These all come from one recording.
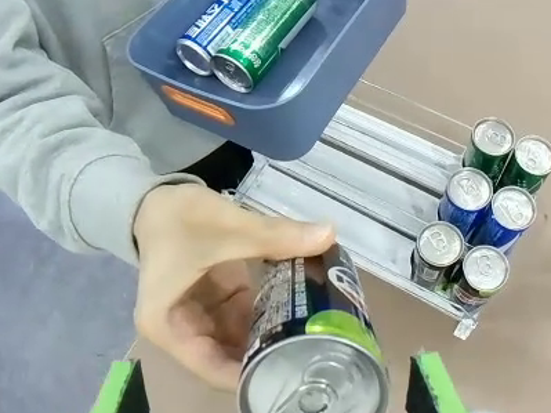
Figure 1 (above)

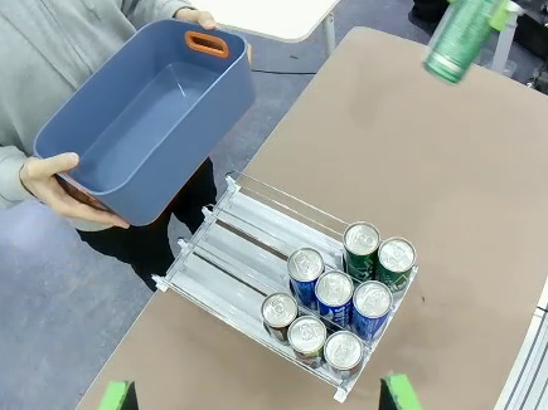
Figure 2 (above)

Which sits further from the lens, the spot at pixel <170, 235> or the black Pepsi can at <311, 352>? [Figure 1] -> spot at pixel <170, 235>
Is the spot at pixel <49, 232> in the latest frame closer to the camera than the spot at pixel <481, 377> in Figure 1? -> No
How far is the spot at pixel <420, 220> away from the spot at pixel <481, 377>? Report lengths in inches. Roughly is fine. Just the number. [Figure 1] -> 9
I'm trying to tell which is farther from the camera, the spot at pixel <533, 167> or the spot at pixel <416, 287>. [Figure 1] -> spot at pixel <416, 287>
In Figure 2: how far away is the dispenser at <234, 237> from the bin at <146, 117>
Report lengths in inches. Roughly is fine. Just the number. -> 10
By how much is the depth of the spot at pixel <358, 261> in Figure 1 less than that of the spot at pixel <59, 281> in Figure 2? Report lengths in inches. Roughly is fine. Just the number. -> 47
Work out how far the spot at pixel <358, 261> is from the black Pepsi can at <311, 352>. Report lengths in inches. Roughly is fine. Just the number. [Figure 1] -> 19
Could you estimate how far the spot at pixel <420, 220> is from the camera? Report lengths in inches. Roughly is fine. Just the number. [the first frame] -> 26
